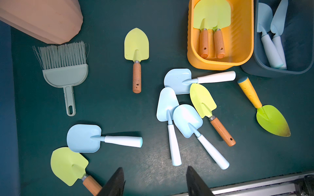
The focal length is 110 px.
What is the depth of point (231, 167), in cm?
32.5
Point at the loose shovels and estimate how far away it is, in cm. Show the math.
Position in the image: (186, 119)
Opposite edges: (178, 106), (221, 169)
Apparent size = sqrt((221 - 178)^2 + (169 - 106)^2) = 76 px
Physical size ≈ 19.9 cm
Distance = focal length * physical size / apparent size = 110 * 19.9 / 76 = 28.8 cm
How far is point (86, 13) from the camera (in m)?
0.326
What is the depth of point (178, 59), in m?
0.332
